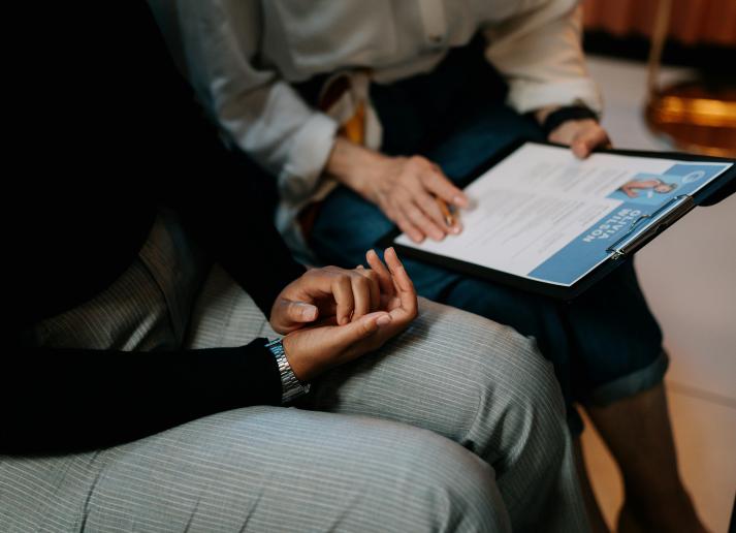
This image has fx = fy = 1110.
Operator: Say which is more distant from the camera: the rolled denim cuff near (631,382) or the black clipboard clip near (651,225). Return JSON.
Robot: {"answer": "rolled denim cuff"}
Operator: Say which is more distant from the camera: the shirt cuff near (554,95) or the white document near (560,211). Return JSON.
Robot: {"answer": "shirt cuff"}
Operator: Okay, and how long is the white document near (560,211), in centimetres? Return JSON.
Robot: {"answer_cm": 31.1}
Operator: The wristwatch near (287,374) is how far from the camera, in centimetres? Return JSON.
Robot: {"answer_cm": 91.3}
